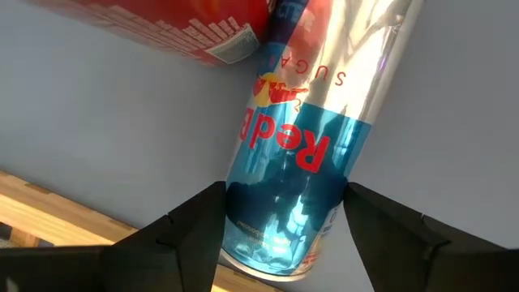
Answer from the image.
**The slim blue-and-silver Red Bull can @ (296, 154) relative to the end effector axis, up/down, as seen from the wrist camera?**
0.9 in up

